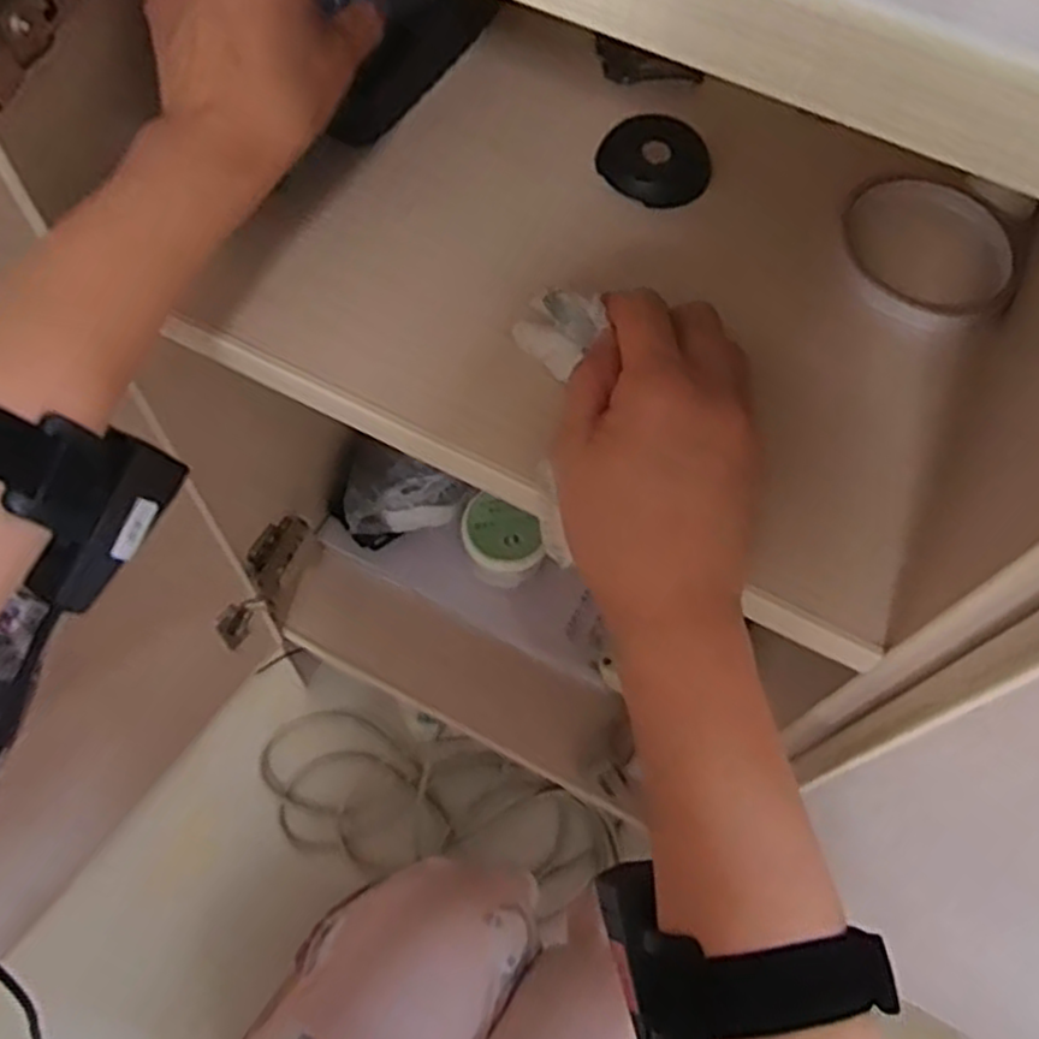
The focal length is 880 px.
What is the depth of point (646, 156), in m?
0.42
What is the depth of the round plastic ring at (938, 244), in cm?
40.4
